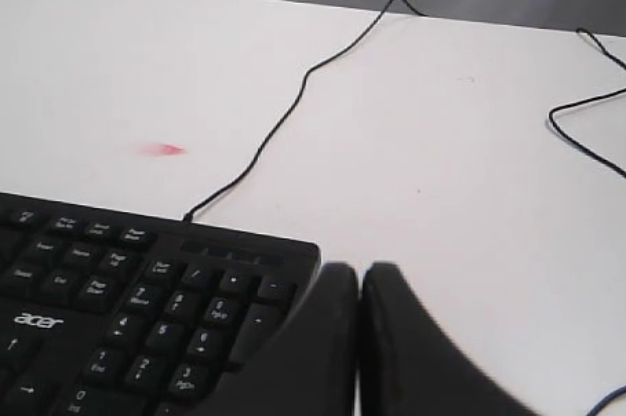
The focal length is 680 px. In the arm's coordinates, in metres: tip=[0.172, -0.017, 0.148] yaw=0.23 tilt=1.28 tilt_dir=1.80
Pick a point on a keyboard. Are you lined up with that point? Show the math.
Keyboard: pixel (73, 325)
Where the gripper would land if lowered straight down: below the picture
Error right in the picture: about -0.113 m
Error up in the picture: about 0.114 m
Picture right, in the arm's axes = (cos(yaw), sin(yaw)) = (cos(0.23), sin(0.23)) = (0.974, 0.228)
Picture up, in the arm's axes = (-sin(yaw), cos(yaw)) = (-0.228, 0.974)
Move = error right * picture right + error up * picture up = -0.113 * (0.974, 0.228) + 0.114 * (-0.228, 0.974) = (-0.136, 0.085) m
Target = tip + move = (0.172, -0.017) + (-0.136, 0.085) = (0.036, 0.068) m
Distance to move = sqrt((-0.136)^2 + 0.085^2) = 0.160 m
Lined up (within 0.02 m)? 0.160 >= 0.02, so no
